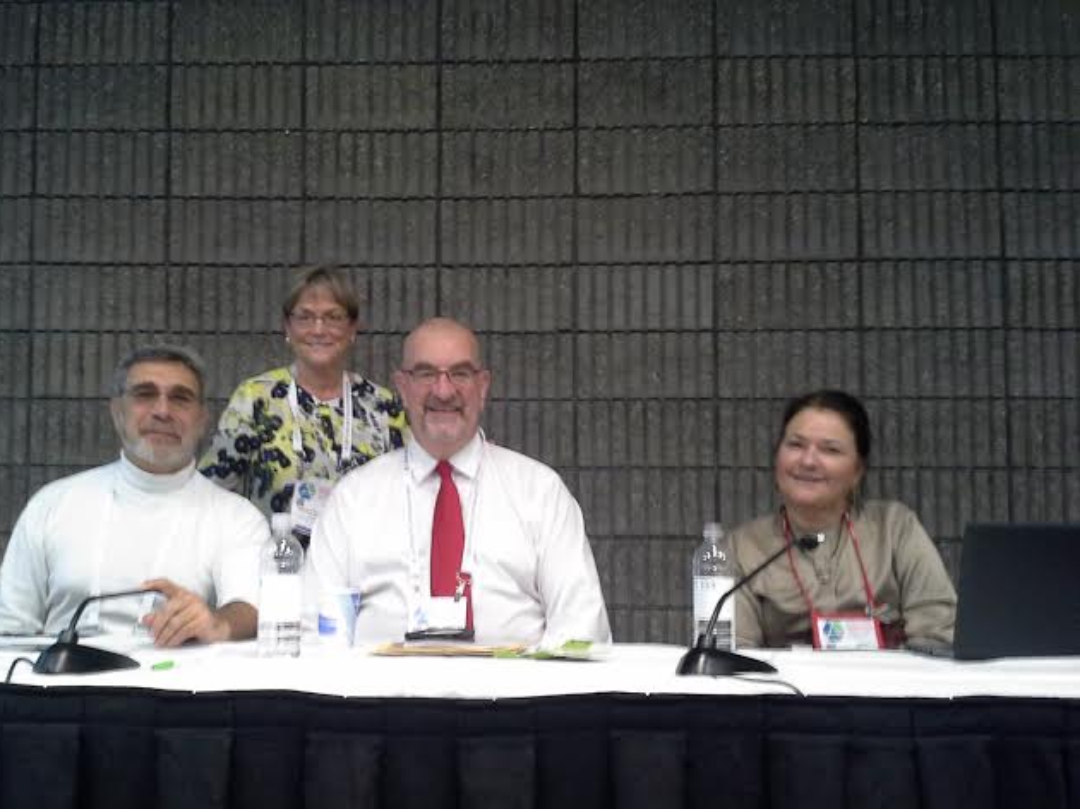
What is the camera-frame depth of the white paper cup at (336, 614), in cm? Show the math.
Edges: (346, 588), (346, 647)
Physical span parallel to the image plane ≈ 12.3 cm
Span in the image = 647 - 588 = 59 px
Focal length ≈ 1120 px
Distance = focal length * physical span / span in the image = 1120 * 12.3 / 59 = 233.5 cm
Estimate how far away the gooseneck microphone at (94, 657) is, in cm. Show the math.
Edges: (34, 671), (151, 593)
Physical span parallel to the image plane ≈ 22.2 cm
Span in the image = sqrt((151 - 34)^2 + (671 - 593)^2) = 141 px
Distance = focal length * physical span / span in the image = 1120 * 22.2 / 141 = 176.3 cm
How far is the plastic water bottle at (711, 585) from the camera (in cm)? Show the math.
Edges: (718, 523), (718, 646)
Physical span parallel to the image plane ≈ 23.8 cm
Span in the image = 646 - 523 = 123 px
Distance = focal length * physical span / span in the image = 1120 * 23.8 / 123 = 216.7 cm
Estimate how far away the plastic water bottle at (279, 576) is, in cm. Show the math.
Edges: (282, 513), (279, 655)
Physical span parallel to the image plane ≈ 26.1 cm
Span in the image = sqrt((282 - 279)^2 + (655 - 513)^2) = 142 px
Distance = focal length * physical span / span in the image = 1120 * 26.1 / 142 = 205.9 cm
